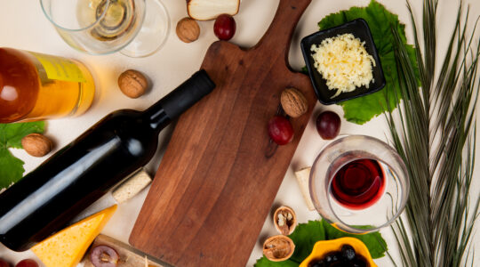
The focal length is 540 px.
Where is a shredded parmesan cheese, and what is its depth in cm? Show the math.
Pixel: (343, 63)
Opposite edges: (313, 44), (369, 83)
Size in the image = √((369 - 313)² + (83 - 44)²) = 68 px
Real size ≈ 7.7 cm
Depth = focal length × real size / size in the image = 540 × 7.7 / 68 = 61.1 cm
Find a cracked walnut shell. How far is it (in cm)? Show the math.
Pixel: (278, 248)
Opposite edges: (263, 250), (294, 246)
Size in the image = √((294 - 263)² + (250 - 246)²) = 31 px
Real size ≈ 3.8 cm
Depth = focal length × real size / size in the image = 540 × 3.8 / 31 = 66.2 cm
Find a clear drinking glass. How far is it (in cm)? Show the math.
Pixel: (386, 192)
Opposite edges: (316, 157), (402, 211)
Size in the image = √((402 - 316)² + (211 - 157)²) = 102 px
Real size ≈ 10.5 cm
Depth = focal length × real size / size in the image = 540 × 10.5 / 102 = 55.6 cm
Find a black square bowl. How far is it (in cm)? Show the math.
Pixel: (321, 81)
Opposite edges: (333, 103), (349, 21)
Size in the image = √((349 - 333)² + (103 - 21)²) = 84 px
Real size ≈ 9.5 cm
Depth = focal length × real size / size in the image = 540 × 9.5 / 84 = 61.1 cm
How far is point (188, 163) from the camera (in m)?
0.640
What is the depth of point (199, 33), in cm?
65.0
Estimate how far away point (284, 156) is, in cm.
63.4
